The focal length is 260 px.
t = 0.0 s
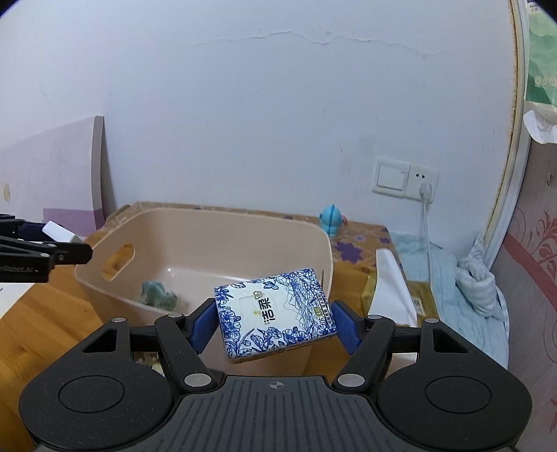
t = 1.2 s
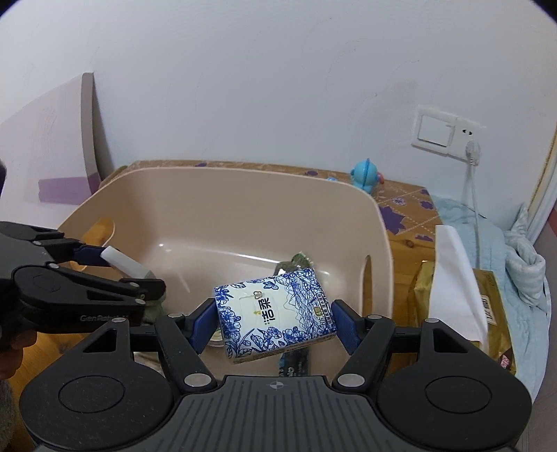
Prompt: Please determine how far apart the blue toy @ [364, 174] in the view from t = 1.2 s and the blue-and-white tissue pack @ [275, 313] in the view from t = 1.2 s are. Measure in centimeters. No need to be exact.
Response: The distance of the blue toy @ [364, 174] in the view from t = 1.2 s from the blue-and-white tissue pack @ [275, 313] in the view from t = 1.2 s is about 36 centimeters.

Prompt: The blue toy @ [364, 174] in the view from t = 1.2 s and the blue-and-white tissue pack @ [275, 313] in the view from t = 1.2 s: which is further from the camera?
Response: Of the blue toy @ [364, 174] in the view from t = 1.2 s and the blue-and-white tissue pack @ [275, 313] in the view from t = 1.2 s, the one with the larger depth is the blue toy.

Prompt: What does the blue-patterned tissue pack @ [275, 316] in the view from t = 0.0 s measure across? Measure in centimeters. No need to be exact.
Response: Measured across, the blue-patterned tissue pack @ [275, 316] in the view from t = 0.0 s comes to 6 centimeters.

